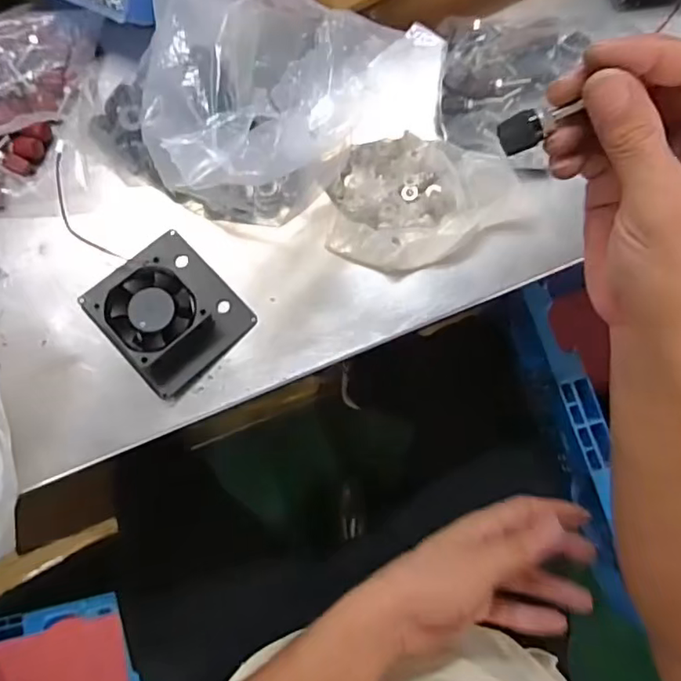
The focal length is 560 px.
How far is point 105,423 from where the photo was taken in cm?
39.7

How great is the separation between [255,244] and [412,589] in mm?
270

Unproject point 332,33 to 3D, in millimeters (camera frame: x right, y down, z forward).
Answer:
(-5, -189, 339)

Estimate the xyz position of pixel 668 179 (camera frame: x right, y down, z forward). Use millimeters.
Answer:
(125, -62, 217)

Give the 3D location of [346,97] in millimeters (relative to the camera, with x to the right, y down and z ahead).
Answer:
(3, -147, 334)

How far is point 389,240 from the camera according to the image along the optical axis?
39.9cm

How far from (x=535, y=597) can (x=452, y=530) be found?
0.279 ft

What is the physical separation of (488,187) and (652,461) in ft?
0.69

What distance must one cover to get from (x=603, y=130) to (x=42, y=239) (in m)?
0.39

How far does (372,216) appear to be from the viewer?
402 millimetres

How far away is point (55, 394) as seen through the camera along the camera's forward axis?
15.83 inches

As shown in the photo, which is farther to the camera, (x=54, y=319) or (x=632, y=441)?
(x=54, y=319)

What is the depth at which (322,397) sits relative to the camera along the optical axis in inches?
43.66

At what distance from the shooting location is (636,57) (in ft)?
0.70

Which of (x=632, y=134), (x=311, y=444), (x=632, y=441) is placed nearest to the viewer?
(x=632, y=134)

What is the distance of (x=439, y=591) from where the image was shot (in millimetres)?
366

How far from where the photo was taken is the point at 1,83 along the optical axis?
40.7cm

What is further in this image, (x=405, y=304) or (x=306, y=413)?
(x=306, y=413)

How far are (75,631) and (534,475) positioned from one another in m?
1.03

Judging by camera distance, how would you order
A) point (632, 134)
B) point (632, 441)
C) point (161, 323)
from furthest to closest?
point (161, 323) > point (632, 441) > point (632, 134)

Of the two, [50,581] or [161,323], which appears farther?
[50,581]

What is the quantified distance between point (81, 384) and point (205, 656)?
37.6cm

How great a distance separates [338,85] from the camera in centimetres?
33.3
